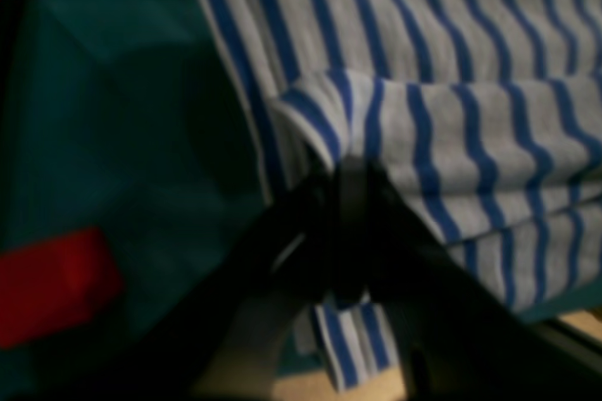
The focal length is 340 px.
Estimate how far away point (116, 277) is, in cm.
14.3
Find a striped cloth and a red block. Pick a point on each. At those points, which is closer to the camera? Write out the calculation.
Striped cloth: pixel (539, 95), depth ≈ 14.9 cm
Red block: pixel (43, 284), depth ≈ 11.6 cm
Depths: 11.6 < 14.9
Closer to the camera: red block
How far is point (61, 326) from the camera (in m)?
0.12
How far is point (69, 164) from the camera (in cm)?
13.7
